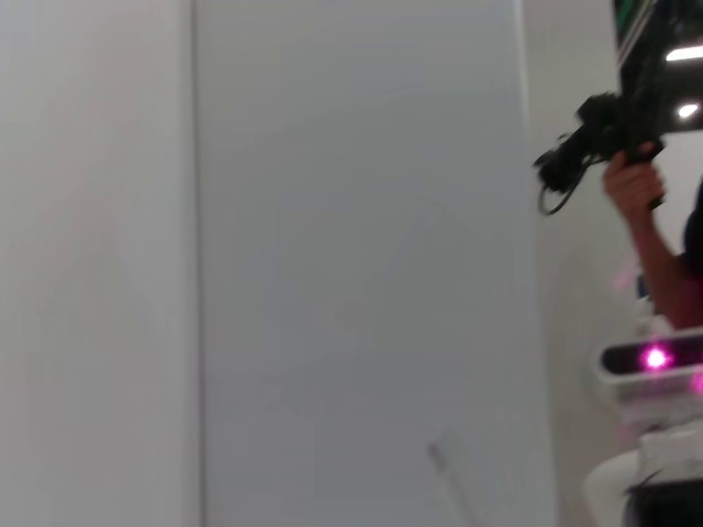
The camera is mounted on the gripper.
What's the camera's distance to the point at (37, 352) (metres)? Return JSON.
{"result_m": 0.503}
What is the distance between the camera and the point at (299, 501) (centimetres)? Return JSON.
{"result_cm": 75.7}
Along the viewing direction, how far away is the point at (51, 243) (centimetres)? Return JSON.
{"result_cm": 52.6}
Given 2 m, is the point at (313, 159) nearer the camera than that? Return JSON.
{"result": true}
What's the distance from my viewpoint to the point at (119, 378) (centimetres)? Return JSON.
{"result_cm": 61.3}
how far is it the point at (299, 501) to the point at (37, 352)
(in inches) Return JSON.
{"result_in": 14.5}
